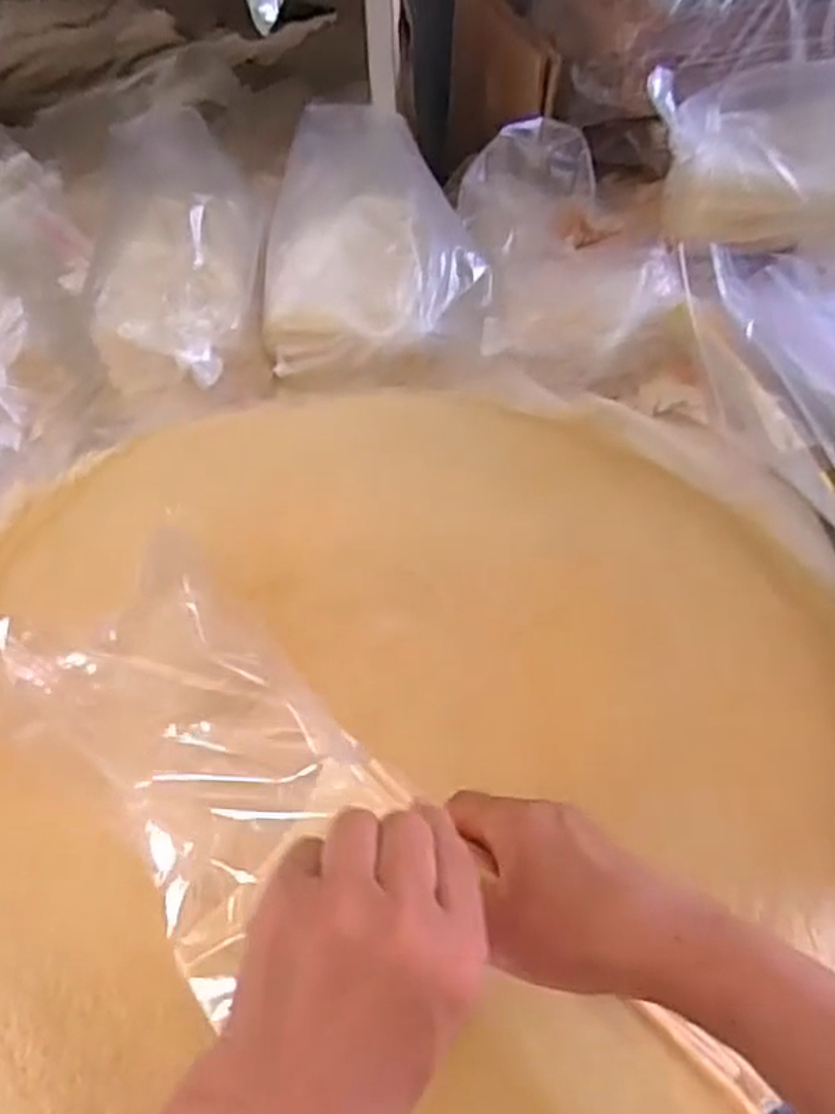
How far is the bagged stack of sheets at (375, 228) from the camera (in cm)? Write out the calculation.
Endpoints: (375, 105), (375, 377)
Physical size ≈ 24.6 cm
Size in pixels = 377 - 105 = 272 px
Focal length ≈ 860 px
Depth = focal length * physical size / size in pixels = 860 * 24.6 / 272 = 77.8 cm
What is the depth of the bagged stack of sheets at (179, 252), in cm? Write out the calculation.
Endpoints: (165, 106), (177, 392)
Physical size ≈ 25.8 cm
Size in pixels = sqrt((177 - 165)^2 + (392 - 106)^2) = 286 px
Depth = focal length * physical size / size in pixels = 860 * 25.8 / 286 = 77.6 cm
